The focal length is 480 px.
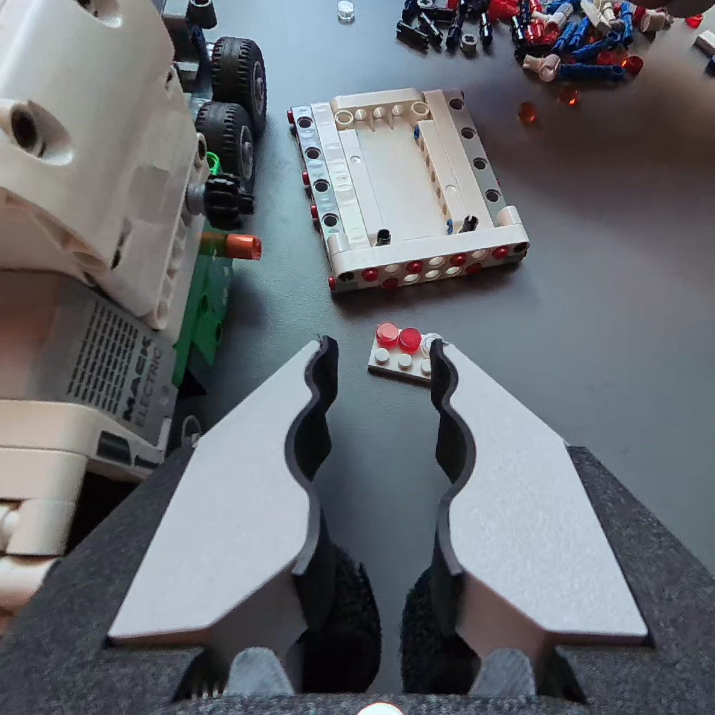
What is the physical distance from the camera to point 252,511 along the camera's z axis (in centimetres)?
8.0

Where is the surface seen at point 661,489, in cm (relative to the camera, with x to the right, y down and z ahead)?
(10.2, 4.5, 15.1)

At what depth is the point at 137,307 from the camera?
0.346 feet

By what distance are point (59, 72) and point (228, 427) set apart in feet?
0.22

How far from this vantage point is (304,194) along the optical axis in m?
0.20

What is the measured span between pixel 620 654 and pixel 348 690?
0.319 ft

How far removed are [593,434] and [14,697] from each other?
16.0 cm

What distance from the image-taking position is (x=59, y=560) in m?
0.08

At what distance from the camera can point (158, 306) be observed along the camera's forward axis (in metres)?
0.12

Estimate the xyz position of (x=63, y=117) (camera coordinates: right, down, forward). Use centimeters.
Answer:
(-4.7, -3.7, 8.5)

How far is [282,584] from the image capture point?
0.07 meters

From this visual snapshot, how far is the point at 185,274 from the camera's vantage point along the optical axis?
12.6 cm

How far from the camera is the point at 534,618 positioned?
6.0 centimetres

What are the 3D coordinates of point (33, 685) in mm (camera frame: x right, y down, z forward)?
(-38, 39, 57)

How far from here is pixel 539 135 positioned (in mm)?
216
